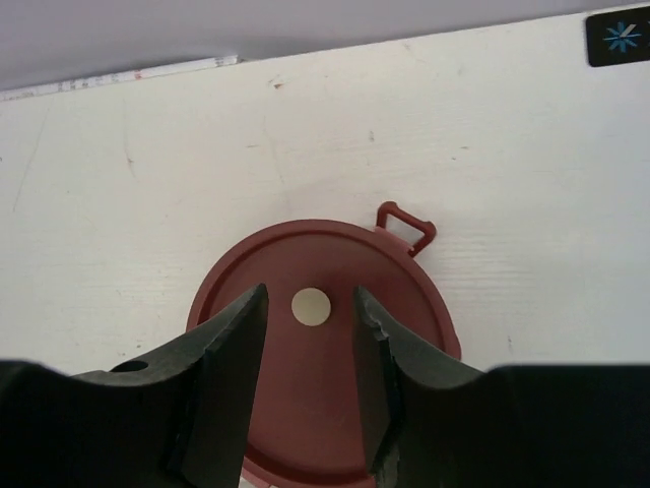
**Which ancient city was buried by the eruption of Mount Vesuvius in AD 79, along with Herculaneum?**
Pompeii

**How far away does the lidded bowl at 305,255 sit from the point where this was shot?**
~21.9 cm

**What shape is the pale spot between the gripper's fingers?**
The pale spot is round.

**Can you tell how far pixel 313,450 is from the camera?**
~21.8 cm

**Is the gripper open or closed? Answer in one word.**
Open

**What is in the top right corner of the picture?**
It is a black object with a blue starburst design on it.

